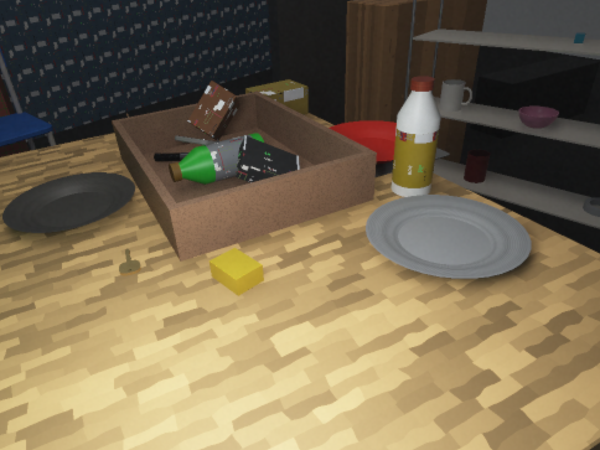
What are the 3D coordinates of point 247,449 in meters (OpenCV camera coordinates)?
(-0.041, 0.176, 0.351)

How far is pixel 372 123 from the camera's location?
0.913 m

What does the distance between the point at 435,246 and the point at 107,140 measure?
72.7cm

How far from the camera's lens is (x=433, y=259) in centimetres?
55.2

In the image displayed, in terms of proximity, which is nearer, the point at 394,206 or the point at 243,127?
the point at 394,206

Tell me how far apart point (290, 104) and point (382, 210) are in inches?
18.49

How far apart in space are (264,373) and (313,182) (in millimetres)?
287

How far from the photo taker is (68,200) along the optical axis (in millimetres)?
720

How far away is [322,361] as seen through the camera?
42.6 centimetres

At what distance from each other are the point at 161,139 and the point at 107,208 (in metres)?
0.242

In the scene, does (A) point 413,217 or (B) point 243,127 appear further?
(B) point 243,127

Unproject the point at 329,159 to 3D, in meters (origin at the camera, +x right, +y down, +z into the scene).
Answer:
(0.047, -0.107, 0.749)

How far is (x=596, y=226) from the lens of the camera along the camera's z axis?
161.8 cm

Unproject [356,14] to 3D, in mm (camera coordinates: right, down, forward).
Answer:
(244, -922, 2048)

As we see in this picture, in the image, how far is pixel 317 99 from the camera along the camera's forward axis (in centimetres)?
273.6

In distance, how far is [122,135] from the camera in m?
0.761

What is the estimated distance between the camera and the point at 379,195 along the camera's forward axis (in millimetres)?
703

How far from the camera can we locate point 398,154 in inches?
26.52

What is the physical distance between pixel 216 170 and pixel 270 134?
235mm

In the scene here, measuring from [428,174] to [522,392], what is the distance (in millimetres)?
357
